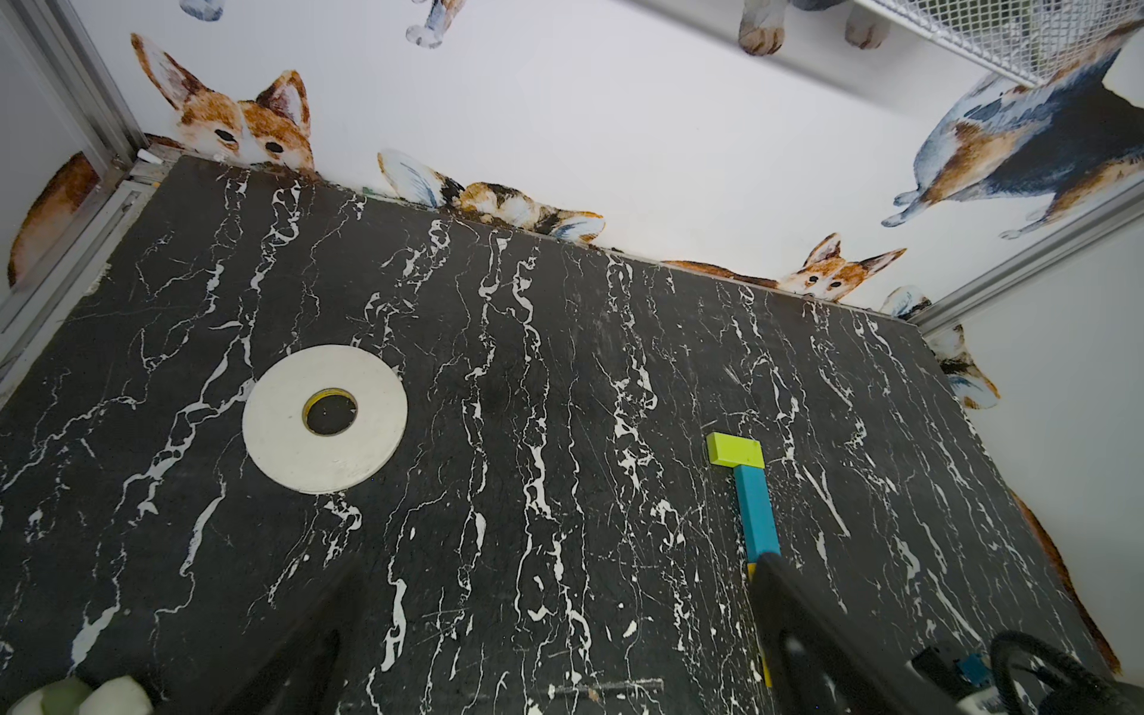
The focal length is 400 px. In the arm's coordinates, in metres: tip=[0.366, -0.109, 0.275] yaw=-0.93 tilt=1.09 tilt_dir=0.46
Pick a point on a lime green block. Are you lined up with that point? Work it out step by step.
Lime green block: at (729, 450)
Going straight down, the gripper lands at: (446, 616)
Error right in the image ≈ 0.273 m
Error up in the image ≈ 0.142 m
Image right, in the arm's axes = (cos(yaw), sin(yaw)) = (cos(-0.93), sin(-0.93)) = (0.598, -0.802)
Image up, in the arm's axes = (-sin(yaw), cos(yaw)) = (0.802, 0.598)
Move = error right × image right + error up × image up = 0.273 × (0.598, -0.802) + 0.142 × (0.802, 0.598) = (0.277, -0.134) m
Goal = tip + move = (0.366, -0.109) + (0.277, -0.134) = (0.643, -0.243) m
Distance to move = √(0.277² + (-0.134)²) = 0.308 m
Lined up (within 0.02 m)? 0.308 ≥ 0.02, so no
